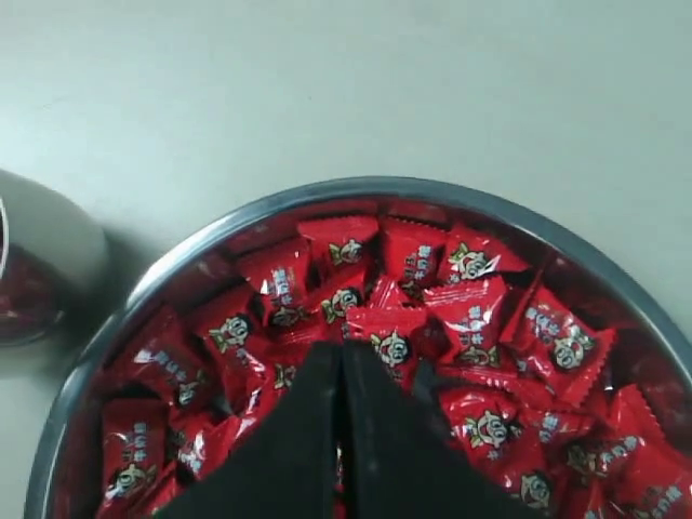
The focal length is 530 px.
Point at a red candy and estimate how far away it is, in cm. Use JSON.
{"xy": [474, 254], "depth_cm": 19.5}
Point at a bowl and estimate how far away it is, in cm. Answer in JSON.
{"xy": [652, 354], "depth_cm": 17.9}
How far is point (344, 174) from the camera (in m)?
0.233
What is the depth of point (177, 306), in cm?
20.1
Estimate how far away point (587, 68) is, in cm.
23.6
